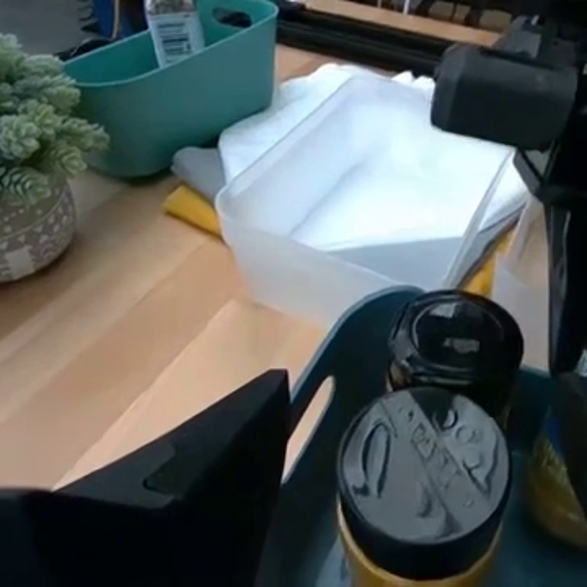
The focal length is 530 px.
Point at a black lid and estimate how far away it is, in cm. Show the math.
Pixel: (423, 450)
Endpoints: (339, 484), (507, 484)
Span in pixels = 507 - 339 = 168 px
Actual span ~ 4.1 cm
Distance from the camera = focal length * actual span / span in pixels = 530 * 4.1 / 168 = 12.9 cm
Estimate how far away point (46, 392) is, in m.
0.277
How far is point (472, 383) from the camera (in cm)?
16.2
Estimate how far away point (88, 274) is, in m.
0.338
